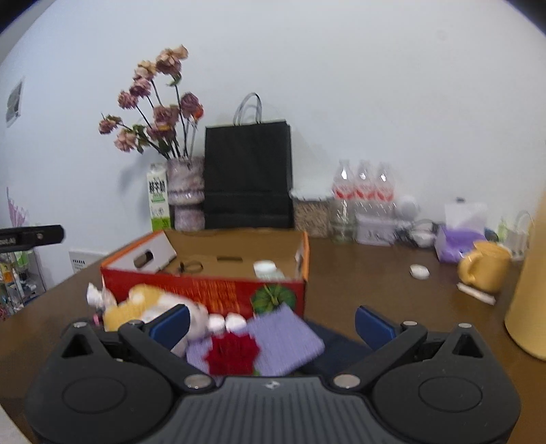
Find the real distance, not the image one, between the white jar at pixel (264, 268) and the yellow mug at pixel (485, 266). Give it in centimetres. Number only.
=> 44.3
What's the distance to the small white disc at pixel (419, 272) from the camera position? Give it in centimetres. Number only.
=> 45.9
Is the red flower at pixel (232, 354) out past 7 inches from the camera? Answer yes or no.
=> yes
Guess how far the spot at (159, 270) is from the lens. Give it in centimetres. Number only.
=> 50.1
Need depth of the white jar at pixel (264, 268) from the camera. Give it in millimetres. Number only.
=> 476
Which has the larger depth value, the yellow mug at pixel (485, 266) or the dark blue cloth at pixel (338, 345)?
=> yellow mug
